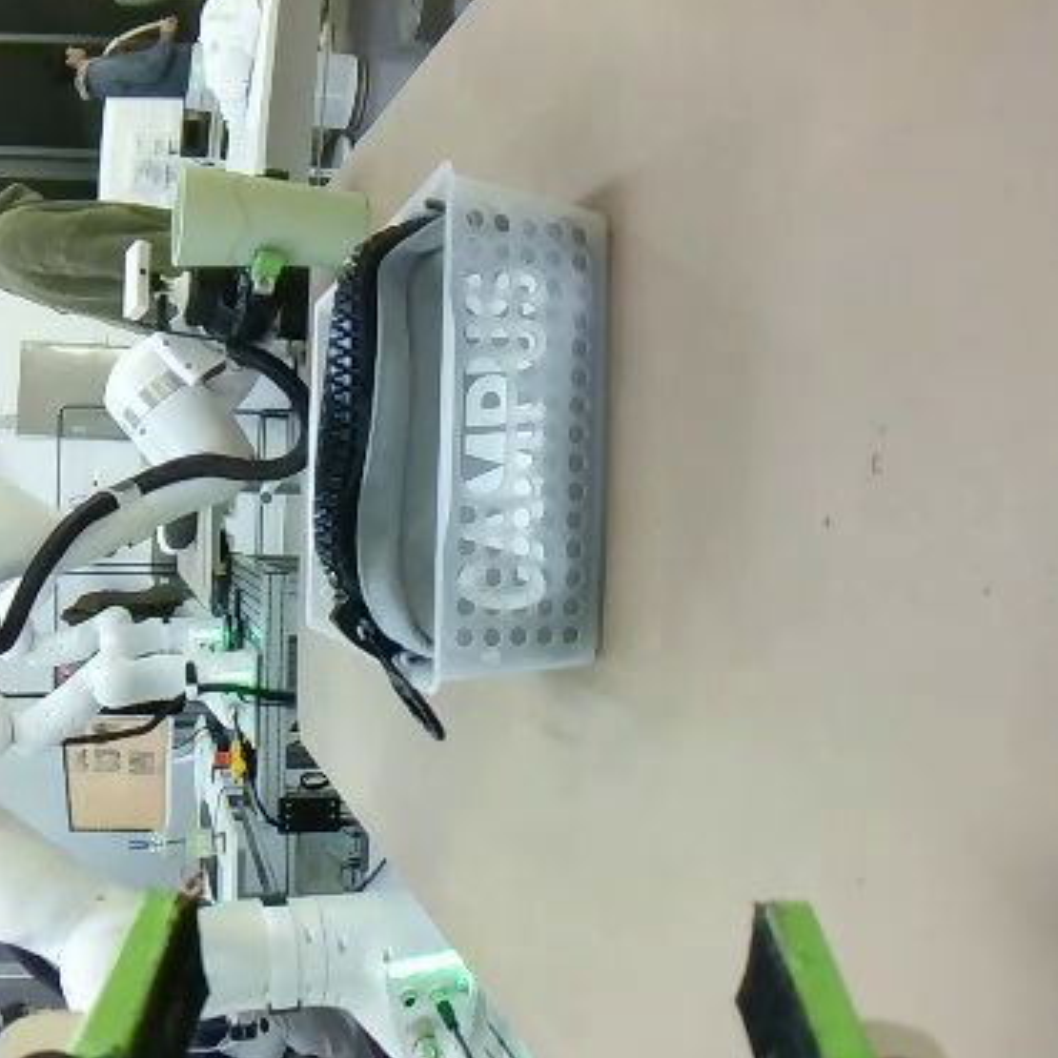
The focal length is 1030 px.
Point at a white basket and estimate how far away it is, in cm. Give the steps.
Pixel: (501, 524)
Edge pixels: (480, 674), (489, 188)
Size in the image = sqrt((489 - 480)^2 + (674 - 188)^2) = 486 px
Actual size ≈ 19.9 cm
Distance = focal length * actual size / size in the image = 1030 * 19.9 / 486 = 42.2 cm
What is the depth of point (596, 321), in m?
0.42
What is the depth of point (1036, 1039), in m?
0.20
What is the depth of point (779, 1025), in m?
0.11
